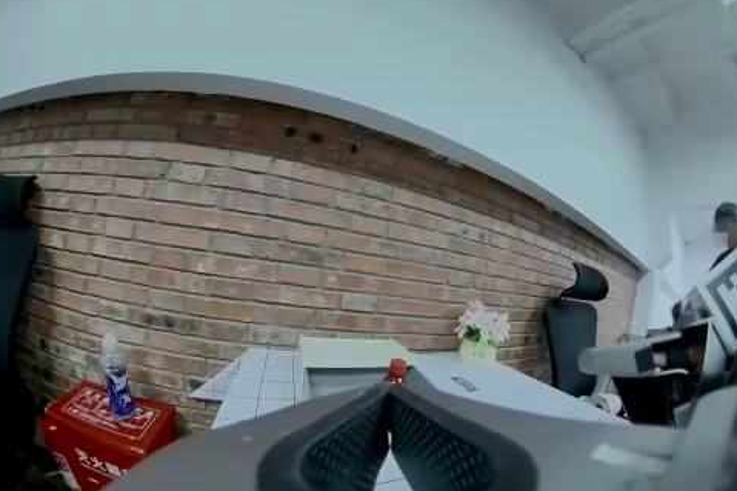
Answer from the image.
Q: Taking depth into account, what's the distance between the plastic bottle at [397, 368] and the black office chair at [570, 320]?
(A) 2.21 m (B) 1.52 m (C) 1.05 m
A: C
